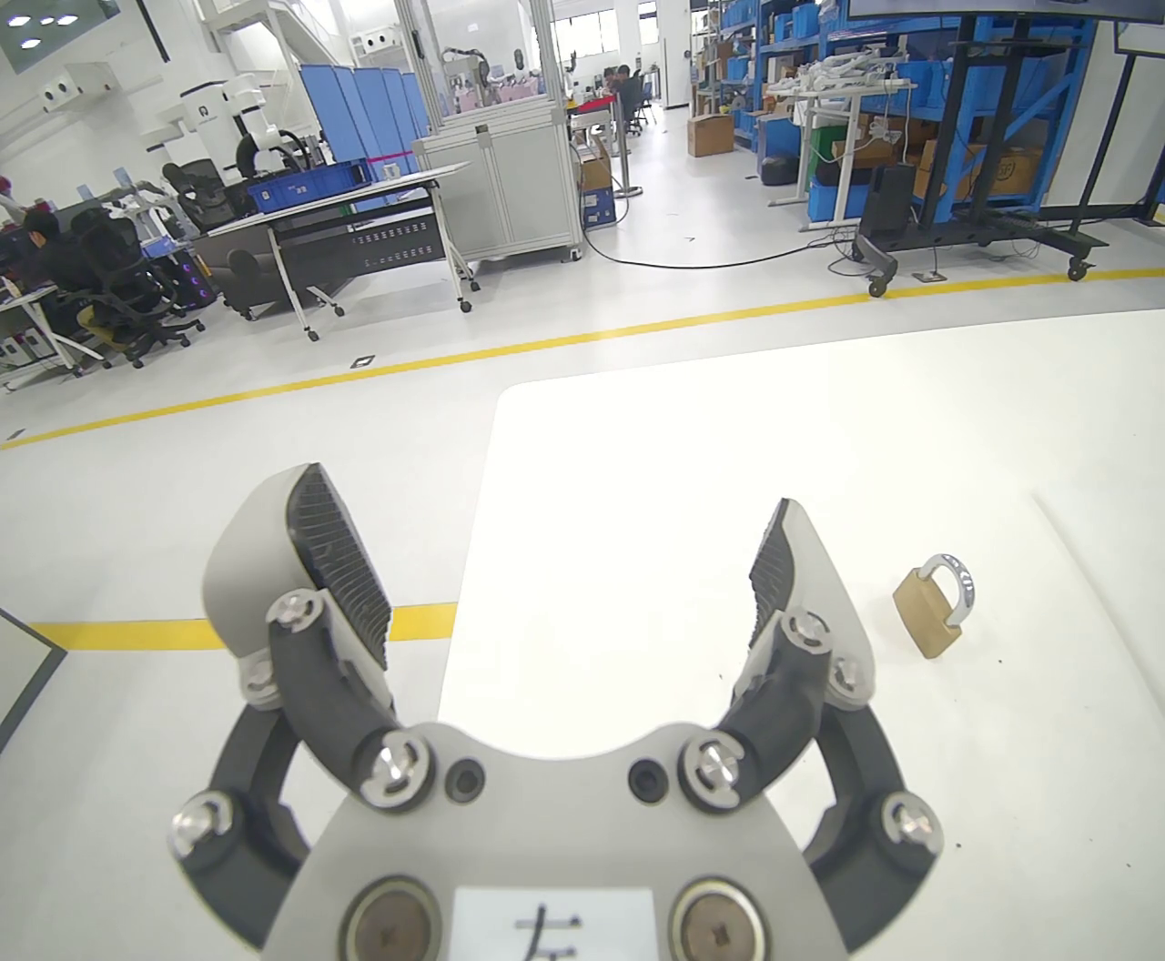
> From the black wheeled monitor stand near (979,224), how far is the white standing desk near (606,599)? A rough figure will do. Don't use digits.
One hundred nineteen inches.
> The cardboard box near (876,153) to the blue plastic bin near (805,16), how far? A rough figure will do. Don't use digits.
Eighty-nine inches.
